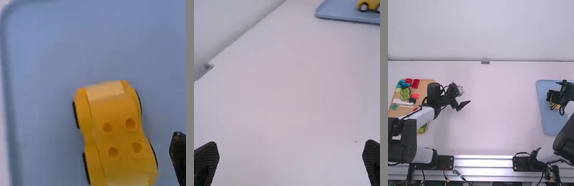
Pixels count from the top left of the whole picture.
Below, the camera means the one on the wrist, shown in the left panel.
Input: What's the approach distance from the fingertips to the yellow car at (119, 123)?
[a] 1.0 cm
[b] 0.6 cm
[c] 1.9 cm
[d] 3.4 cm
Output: d
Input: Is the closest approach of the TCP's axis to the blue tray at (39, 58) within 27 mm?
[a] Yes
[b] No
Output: b
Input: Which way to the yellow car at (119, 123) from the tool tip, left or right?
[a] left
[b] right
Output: b
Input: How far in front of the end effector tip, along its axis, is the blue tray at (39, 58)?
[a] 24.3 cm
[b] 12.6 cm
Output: b
